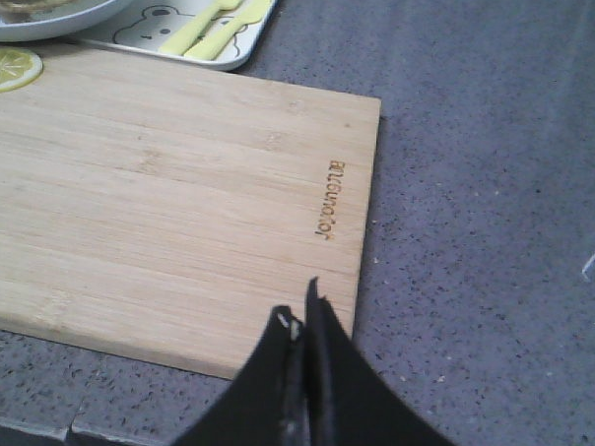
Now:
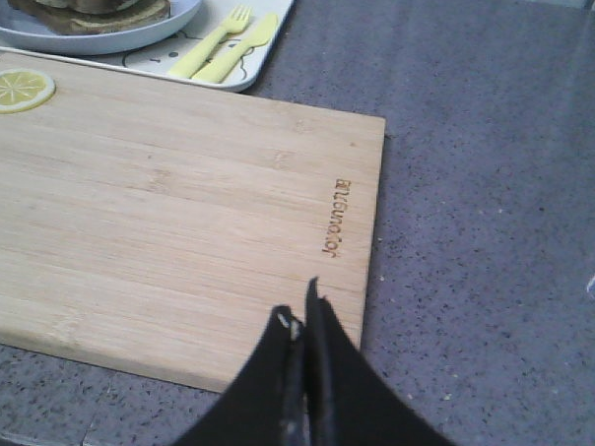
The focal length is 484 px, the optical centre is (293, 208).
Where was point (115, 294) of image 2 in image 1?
[104, 277]
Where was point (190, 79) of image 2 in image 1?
[182, 56]
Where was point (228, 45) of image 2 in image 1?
[220, 22]
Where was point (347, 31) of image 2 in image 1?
[343, 9]
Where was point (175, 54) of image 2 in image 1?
[167, 31]
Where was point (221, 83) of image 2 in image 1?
[213, 60]
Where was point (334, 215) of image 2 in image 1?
[328, 197]
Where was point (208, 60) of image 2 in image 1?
[200, 37]
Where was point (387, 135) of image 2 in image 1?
[383, 116]
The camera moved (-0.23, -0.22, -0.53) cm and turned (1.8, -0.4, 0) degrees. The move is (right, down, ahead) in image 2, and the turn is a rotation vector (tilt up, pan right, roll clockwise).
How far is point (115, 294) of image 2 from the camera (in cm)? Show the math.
Match in image 1: (104, 277)
Lens distortion: small
With the camera's turn undone = (104, 277) rotated by (-1.8, 0.4, 0) degrees = (107, 292)
Parallax in x = 107 - 115 = -8 px, too small to triangulate
Depth ≈ 25.5 cm
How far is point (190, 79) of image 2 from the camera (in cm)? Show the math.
Match in image 1: (182, 56)
Lens distortion: small
With the camera's turn undone = (182, 56) rotated by (-1.8, 0.4, 0) degrees = (187, 73)
Parallax in y = 73 - 79 = -6 px, too small to triangulate
Depth ≈ 42.2 cm
